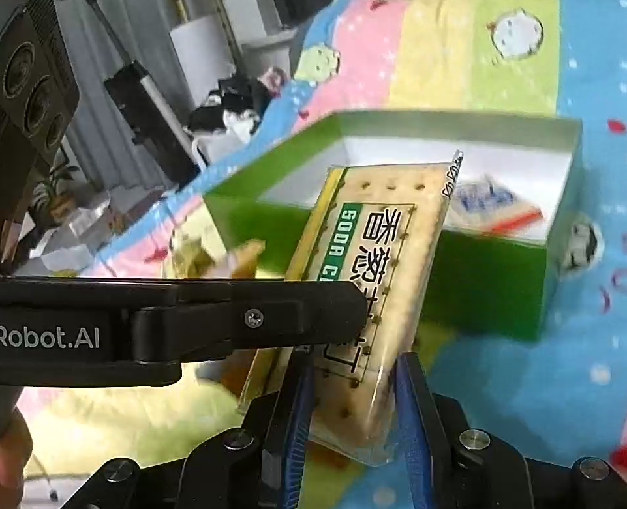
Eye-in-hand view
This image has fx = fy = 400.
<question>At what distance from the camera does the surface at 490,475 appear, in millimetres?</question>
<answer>63</answer>
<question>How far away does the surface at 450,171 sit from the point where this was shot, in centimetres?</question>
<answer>13.4</answer>
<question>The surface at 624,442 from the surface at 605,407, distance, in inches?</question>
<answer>0.9</answer>
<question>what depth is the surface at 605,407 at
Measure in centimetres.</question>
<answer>15.7</answer>
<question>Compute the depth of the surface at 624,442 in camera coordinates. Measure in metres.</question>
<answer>0.138</answer>
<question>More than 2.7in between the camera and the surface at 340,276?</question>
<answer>yes</answer>
